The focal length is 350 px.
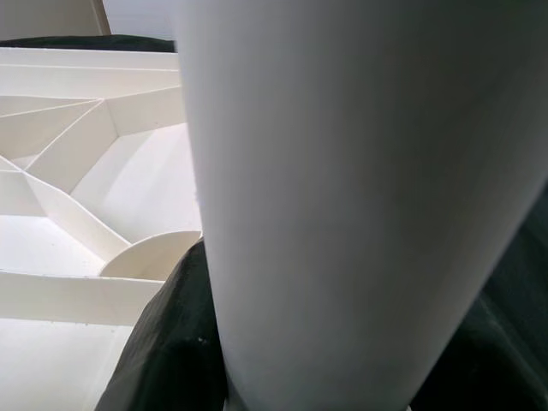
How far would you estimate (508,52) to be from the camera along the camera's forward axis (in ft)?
0.122

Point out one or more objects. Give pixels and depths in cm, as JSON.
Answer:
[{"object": "leg", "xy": [360, 197], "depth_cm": 4.6}]

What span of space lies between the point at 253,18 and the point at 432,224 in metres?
0.035

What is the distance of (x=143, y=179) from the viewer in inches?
11.45

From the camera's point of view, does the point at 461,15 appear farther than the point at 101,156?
No

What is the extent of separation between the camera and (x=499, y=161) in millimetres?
44

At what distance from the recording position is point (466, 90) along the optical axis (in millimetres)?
39

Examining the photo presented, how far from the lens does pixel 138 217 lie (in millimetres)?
251

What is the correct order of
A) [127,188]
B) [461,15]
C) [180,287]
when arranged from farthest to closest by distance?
[127,188], [180,287], [461,15]

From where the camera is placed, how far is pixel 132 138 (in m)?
0.334

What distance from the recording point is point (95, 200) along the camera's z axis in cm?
26.5

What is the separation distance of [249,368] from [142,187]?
0.252m

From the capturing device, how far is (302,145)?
45mm

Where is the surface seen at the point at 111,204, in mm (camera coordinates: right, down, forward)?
(-124, 2, 263)

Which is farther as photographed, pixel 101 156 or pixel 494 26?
pixel 101 156

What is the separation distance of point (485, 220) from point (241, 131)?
0.122 feet

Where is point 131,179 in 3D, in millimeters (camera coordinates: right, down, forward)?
(-120, -18, 290)
